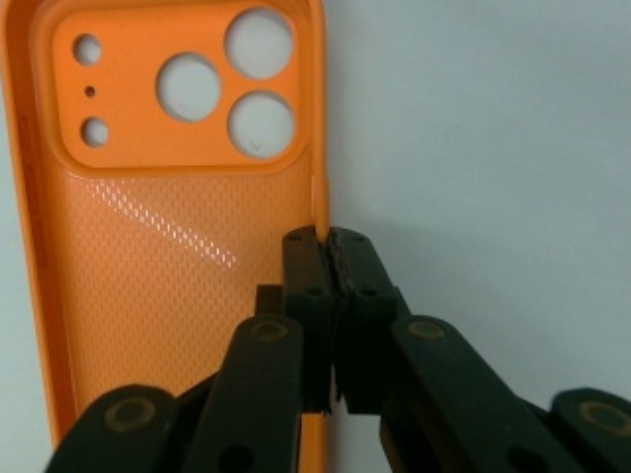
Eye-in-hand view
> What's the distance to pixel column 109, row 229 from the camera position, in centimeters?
I'd say 9.3 cm.
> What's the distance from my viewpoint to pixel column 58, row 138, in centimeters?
Roughly 9.8 cm from the viewpoint.
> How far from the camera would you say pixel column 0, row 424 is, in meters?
That's 0.124 m.
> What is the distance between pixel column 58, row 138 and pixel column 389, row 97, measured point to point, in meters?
0.080 m
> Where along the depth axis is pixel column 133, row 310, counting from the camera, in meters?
Somewhere near 0.096 m.
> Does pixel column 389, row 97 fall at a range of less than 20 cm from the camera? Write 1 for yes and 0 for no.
1
